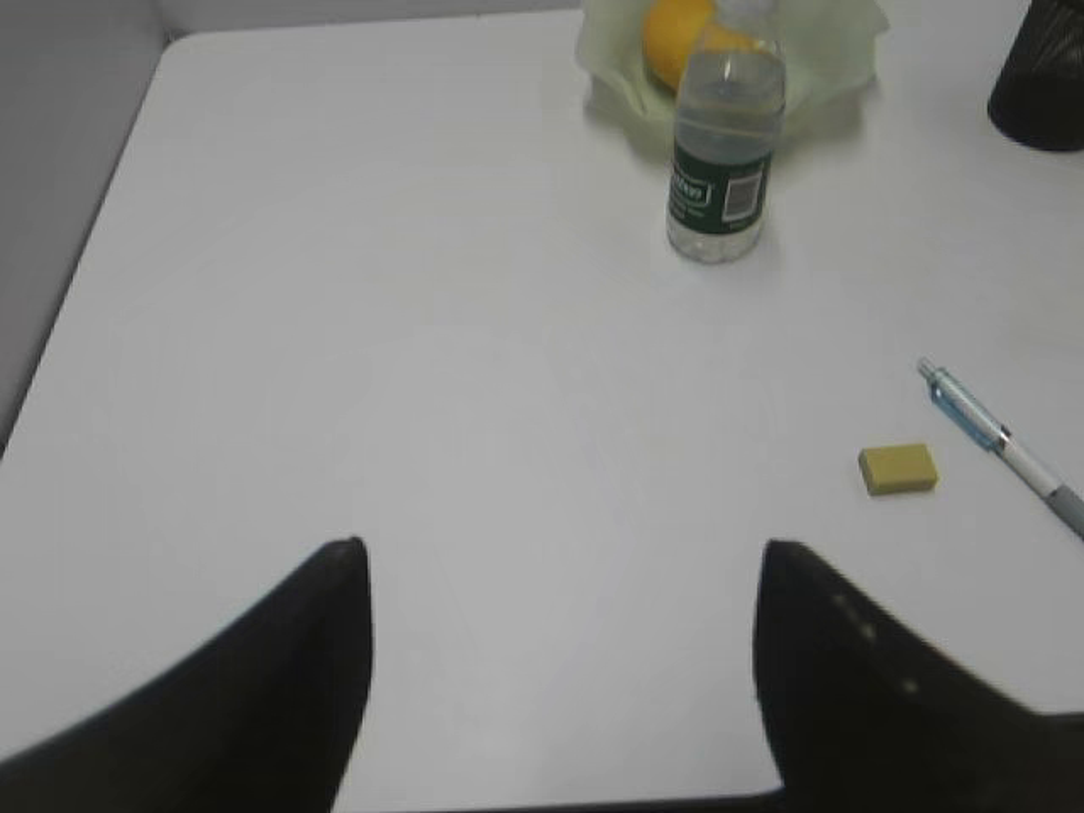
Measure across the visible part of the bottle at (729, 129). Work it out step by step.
Actual size ≈ 5.7 cm
Opposite edges: (674, 123), (778, 136)
Size in the image = sqrt((778 - 674)^2 + (136 - 123)^2) = 105 px
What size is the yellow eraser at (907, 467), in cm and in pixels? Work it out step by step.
Actual size ≈ 3.4 cm
Opposite edges: (862, 473), (934, 465)
Size in the image = sqrt((934 - 862)^2 + (473 - 465)^2) = 72 px
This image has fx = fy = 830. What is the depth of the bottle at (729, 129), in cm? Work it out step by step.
Depth = focal length * actual size / size in the image = 830 * 5.7 / 105 = 45.1 cm
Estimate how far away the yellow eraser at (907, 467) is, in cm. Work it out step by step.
Depth = focal length * actual size / size in the image = 830 * 3.4 / 72 = 39.2 cm
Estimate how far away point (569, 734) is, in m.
0.361
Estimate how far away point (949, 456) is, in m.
0.430
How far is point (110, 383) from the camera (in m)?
0.488
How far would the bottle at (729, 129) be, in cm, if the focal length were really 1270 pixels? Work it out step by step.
Depth = focal length * actual size / size in the image = 1270 * 5.7 / 105 = 68.9 cm
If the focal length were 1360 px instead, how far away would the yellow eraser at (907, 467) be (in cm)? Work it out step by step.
Depth = focal length * actual size / size in the image = 1360 * 3.4 / 72 = 64.2 cm
